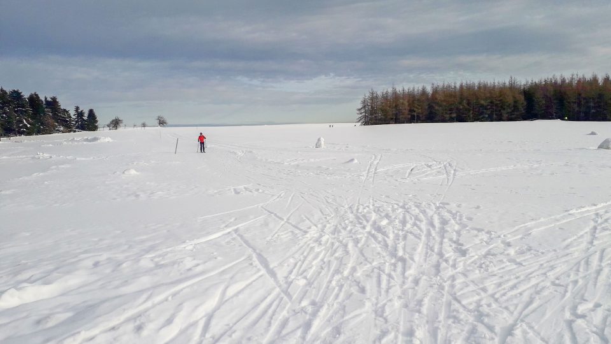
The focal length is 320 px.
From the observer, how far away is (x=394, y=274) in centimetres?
458

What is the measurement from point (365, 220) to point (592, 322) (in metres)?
4.25

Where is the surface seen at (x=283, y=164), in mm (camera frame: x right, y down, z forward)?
(-1251, -453, 18438)

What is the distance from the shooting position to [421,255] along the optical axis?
5.24 meters

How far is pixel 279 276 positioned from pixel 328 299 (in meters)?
0.95

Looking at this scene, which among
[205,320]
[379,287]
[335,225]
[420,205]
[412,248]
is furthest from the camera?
[420,205]

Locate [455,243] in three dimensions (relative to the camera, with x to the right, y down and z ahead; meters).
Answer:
(2.65, 1.25, 5.72)

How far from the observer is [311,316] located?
360 centimetres

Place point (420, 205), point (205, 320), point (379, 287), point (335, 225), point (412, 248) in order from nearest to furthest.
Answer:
point (205, 320)
point (379, 287)
point (412, 248)
point (335, 225)
point (420, 205)

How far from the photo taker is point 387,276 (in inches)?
179

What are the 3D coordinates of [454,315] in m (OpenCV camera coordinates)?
(1.65, 1.58, 3.58)

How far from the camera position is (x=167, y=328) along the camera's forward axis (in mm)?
3402

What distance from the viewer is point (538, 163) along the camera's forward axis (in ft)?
49.0

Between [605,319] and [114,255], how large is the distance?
6.72 meters

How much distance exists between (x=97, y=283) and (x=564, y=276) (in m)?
6.35

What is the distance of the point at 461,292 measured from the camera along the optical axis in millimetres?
4047

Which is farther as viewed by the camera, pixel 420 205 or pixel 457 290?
pixel 420 205

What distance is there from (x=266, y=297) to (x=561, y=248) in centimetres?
485

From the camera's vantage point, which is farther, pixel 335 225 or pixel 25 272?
pixel 335 225

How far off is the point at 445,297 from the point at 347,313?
4.13ft

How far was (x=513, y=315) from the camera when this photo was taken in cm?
356

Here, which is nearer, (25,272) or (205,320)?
(205,320)

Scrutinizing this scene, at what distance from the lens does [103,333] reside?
130 inches
